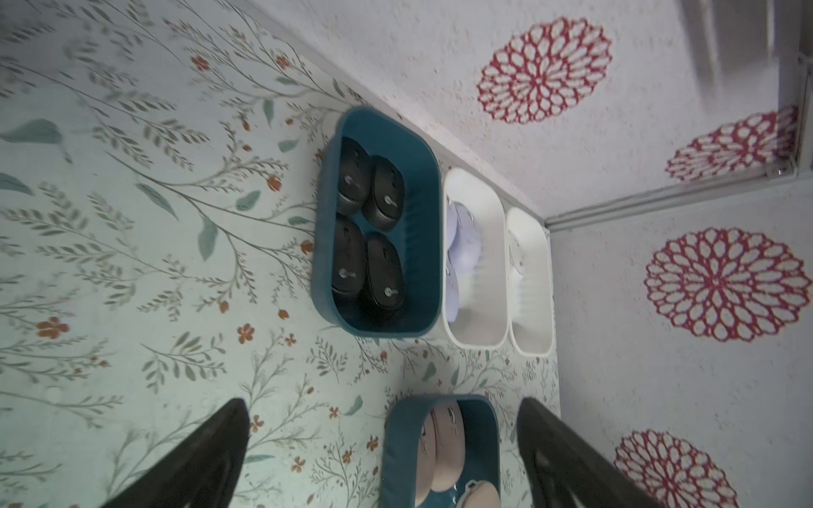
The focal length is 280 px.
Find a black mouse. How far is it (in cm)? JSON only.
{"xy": [382, 208], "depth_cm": 37.1}
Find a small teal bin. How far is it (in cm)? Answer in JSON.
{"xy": [385, 138], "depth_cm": 37.6}
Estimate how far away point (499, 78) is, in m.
0.427
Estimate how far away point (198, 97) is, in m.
0.282
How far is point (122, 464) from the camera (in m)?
0.211
